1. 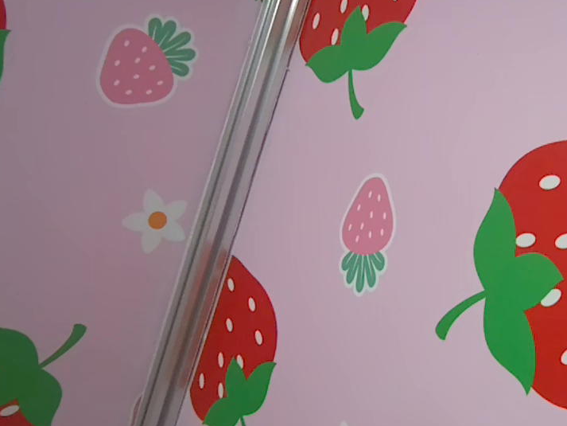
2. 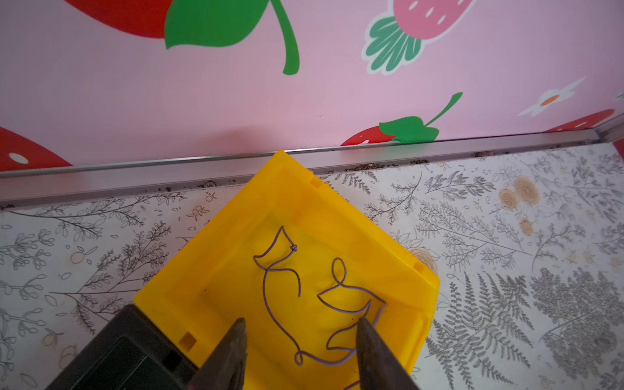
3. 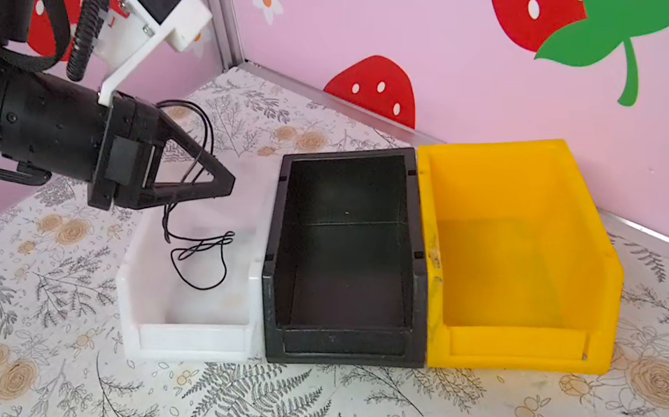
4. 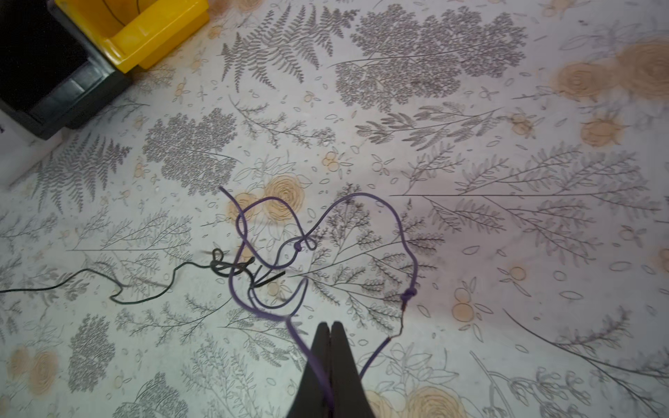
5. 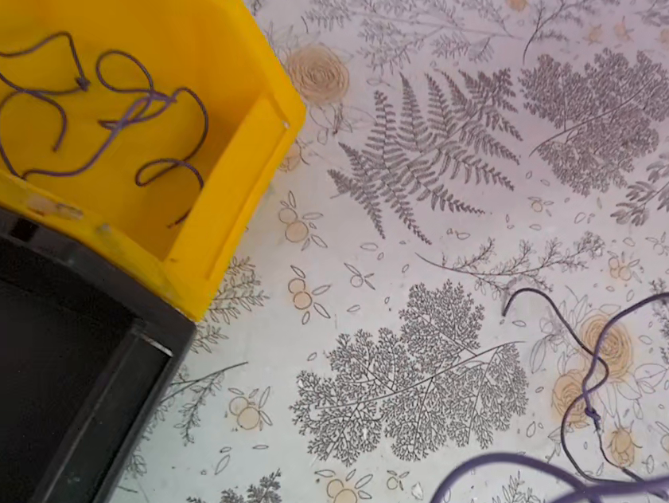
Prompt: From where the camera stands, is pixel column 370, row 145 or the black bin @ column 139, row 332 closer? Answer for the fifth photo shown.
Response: The black bin @ column 139, row 332 is nearer.

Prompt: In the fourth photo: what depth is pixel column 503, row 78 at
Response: Maybe 183 millimeters.

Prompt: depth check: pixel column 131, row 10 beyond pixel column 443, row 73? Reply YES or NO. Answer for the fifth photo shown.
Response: NO

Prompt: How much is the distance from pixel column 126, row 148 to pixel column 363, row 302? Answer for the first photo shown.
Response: Roughly 285 millimeters.

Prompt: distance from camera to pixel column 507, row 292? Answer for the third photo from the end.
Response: I'd estimate 421 millimeters.

